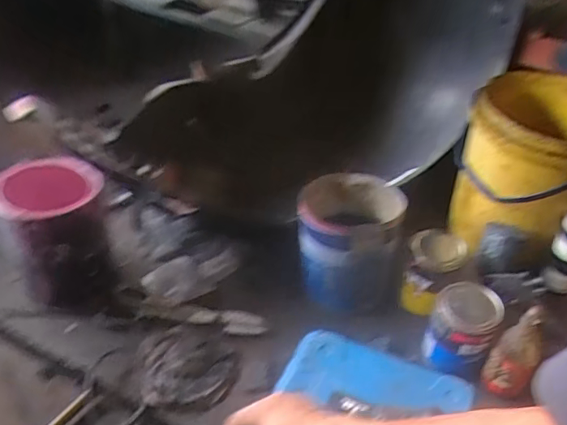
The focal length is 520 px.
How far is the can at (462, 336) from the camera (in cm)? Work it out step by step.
Opposite edges: (477, 283), (446, 373)
Actual span ≈ 15.6 cm
Apparent span = √((477 - 446)² + (373 - 283)²) = 95 px
Distance from the camera = focal length × actual span / apparent span = 520 × 15.6 / 95 = 85.4 cm
